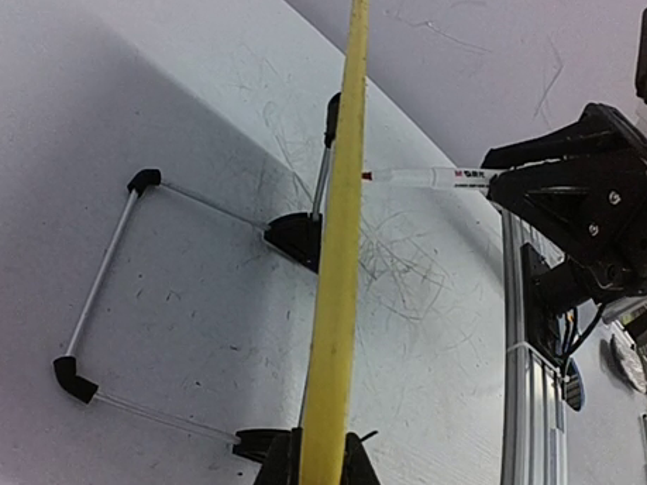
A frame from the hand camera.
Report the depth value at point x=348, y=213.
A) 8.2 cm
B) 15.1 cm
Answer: A)
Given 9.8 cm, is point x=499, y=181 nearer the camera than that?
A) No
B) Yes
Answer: A)
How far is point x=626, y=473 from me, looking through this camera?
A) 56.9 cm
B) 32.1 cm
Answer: A)
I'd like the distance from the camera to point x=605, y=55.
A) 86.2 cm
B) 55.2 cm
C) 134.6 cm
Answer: B)
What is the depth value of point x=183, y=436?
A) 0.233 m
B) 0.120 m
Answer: A)
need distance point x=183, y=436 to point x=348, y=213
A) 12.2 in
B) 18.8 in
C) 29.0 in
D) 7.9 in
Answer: D)
